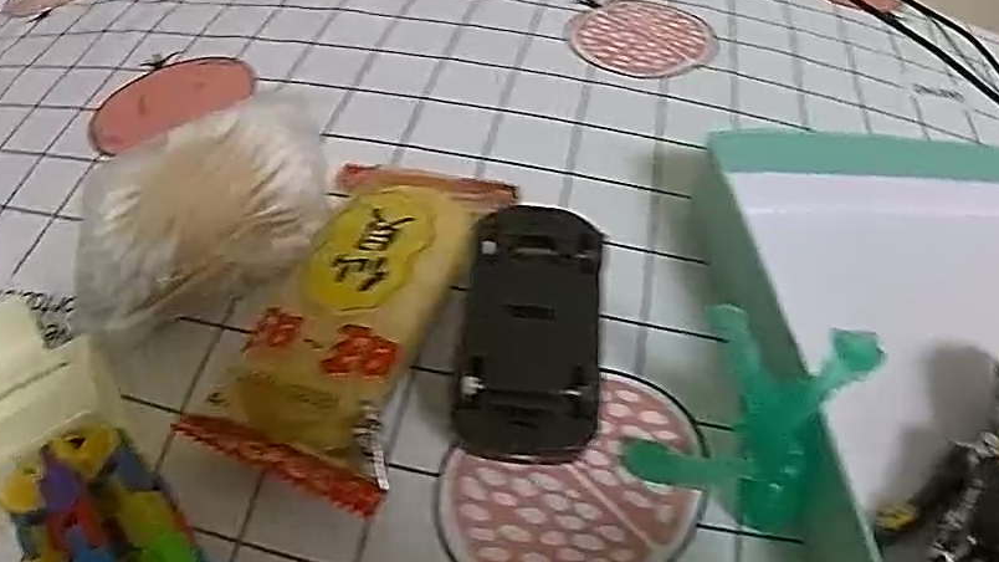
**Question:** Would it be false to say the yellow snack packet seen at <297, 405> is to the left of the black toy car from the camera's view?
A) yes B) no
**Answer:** B

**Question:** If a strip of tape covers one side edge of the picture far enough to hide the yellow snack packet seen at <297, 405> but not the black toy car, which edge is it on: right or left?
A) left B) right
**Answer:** A

